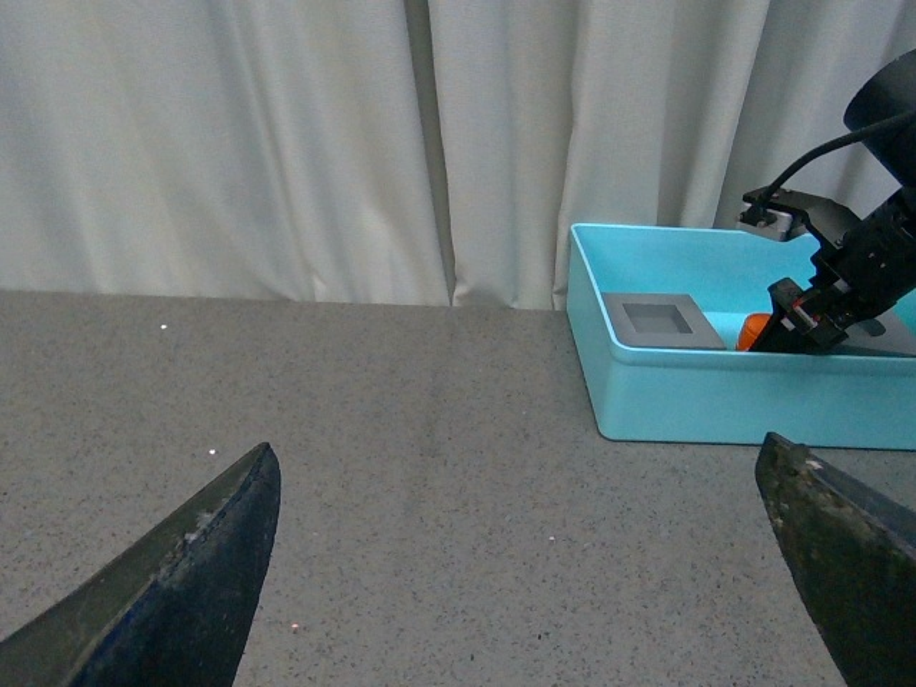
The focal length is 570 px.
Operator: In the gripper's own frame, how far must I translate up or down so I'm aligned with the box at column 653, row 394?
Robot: 18.8 centimetres down.
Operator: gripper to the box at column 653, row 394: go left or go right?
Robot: Right.
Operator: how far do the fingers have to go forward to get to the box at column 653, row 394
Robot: About 29.6 centimetres.
